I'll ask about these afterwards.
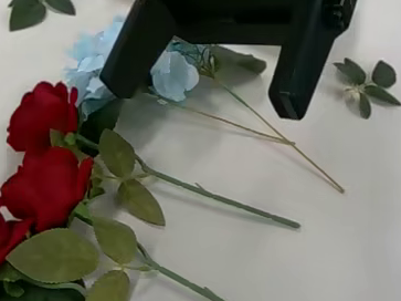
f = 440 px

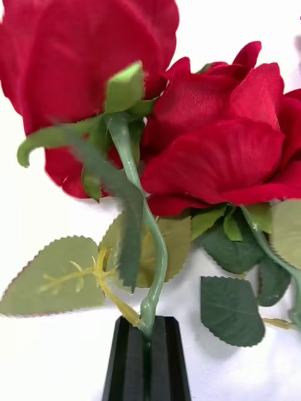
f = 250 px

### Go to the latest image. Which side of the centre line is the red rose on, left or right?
right

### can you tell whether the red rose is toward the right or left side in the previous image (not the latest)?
left

